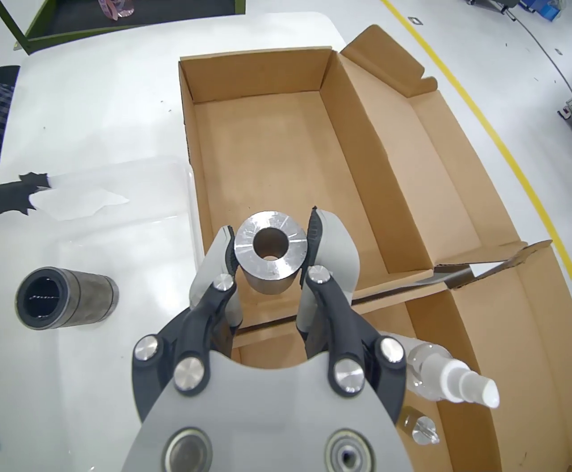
In three-dimensional space, how far apart are pixel column 332, row 263 and pixel column 56, row 214?
[A] 43.4 cm
[B] 70.5 cm
[C] 26.8 cm
Answer: C
What's the camera depth reading for pixel column 456, row 67?
[A] 44.3 cm
[B] 79.7 cm
[C] 143.2 cm
[D] 257.3 cm
Answer: C
Pixel column 164, row 169 and pixel column 108, row 102: distance?
[A] 50.6 cm
[B] 24.2 cm
Answer: B
Calculate the distance from pixel column 479, row 338 to pixel column 456, row 67.
[A] 720.3 cm
[B] 391.0 cm
[C] 212.2 cm
Answer: C
Can you tell how far pixel column 332, row 263 is from the camera?
[A] 5.7 cm
[B] 9.8 cm
[C] 3.3 cm
Answer: B
Of pixel column 479, row 338 and pixel column 108, row 102, which has the smaller depth?
[A] pixel column 479, row 338
[B] pixel column 108, row 102
Answer: A
Camera-to-pixel column 164, row 169 range?
[A] 9.8 cm
[B] 18.6 cm
Answer: B
distance camera pixel column 82, row 115
[A] 17.3 cm
[B] 10.0 cm
[C] 30.0 cm
[D] 5.7 cm
Answer: C
